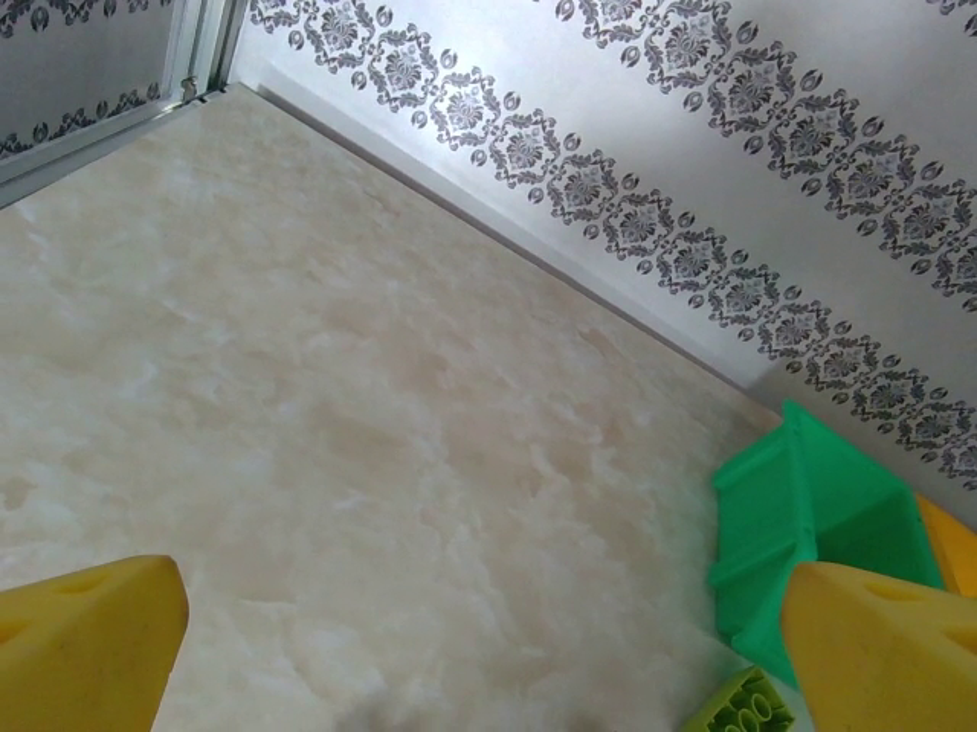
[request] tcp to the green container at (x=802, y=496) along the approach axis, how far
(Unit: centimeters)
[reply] Roughly 22 cm ahead of the tips.
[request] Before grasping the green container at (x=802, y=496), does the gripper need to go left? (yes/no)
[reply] No
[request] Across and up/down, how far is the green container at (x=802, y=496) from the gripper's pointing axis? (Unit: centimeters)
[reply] Move the gripper 19 cm right and 15 cm down.
